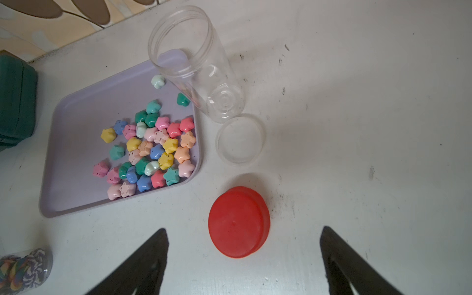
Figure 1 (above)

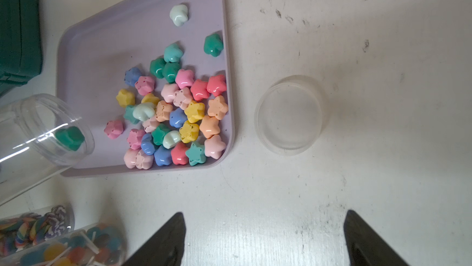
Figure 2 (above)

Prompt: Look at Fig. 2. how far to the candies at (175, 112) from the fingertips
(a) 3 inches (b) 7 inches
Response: (b) 7 inches

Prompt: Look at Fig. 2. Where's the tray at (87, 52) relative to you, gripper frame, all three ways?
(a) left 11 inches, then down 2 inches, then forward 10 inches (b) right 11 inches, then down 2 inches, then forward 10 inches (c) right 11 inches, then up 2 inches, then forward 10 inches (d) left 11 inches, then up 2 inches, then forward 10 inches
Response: (d) left 11 inches, then up 2 inches, then forward 10 inches

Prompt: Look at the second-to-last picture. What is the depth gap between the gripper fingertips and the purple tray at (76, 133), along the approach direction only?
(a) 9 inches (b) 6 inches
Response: (a) 9 inches

